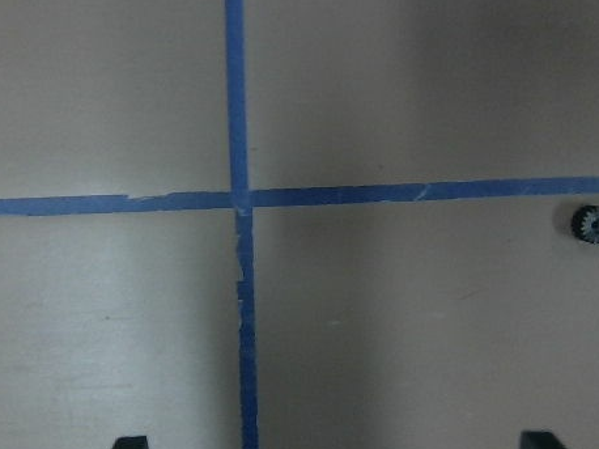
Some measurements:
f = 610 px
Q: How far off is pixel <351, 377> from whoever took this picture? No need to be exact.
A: Roughly 14 inches.
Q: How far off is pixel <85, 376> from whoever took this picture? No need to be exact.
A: Roughly 14 inches.
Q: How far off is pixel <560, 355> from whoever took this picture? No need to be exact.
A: Roughly 15 inches.
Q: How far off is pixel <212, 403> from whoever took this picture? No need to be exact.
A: Roughly 14 inches.
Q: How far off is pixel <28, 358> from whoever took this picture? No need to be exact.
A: Roughly 13 inches.
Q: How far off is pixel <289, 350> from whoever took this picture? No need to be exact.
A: Roughly 14 inches.
